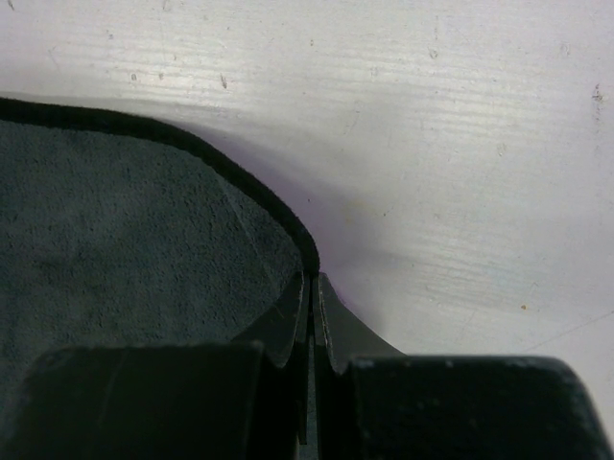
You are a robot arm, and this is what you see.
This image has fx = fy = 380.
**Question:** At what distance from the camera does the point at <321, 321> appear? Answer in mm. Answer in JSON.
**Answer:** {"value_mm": 96}

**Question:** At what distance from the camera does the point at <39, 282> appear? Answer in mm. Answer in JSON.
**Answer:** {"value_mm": 224}

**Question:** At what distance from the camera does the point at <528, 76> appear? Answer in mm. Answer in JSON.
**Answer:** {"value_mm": 148}

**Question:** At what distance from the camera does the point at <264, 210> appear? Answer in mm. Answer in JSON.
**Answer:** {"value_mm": 186}

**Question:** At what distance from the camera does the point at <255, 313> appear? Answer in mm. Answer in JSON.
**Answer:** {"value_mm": 206}

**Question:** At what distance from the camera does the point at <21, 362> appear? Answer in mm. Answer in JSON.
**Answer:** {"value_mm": 246}

